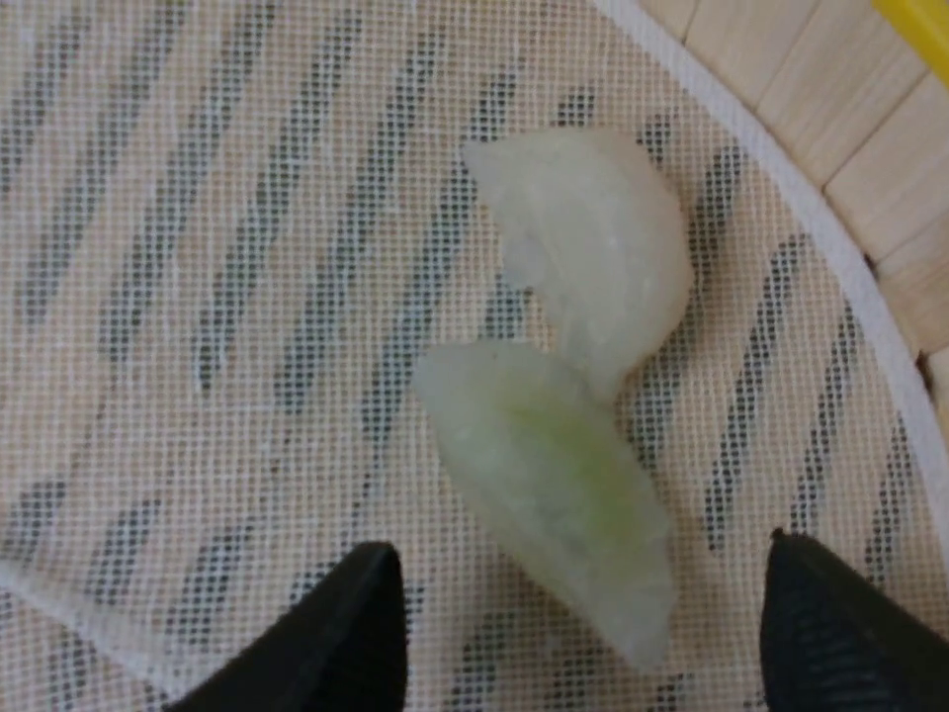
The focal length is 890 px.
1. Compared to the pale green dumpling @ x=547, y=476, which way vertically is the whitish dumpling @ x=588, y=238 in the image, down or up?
Up.
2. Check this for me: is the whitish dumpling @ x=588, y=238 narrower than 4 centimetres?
Yes.
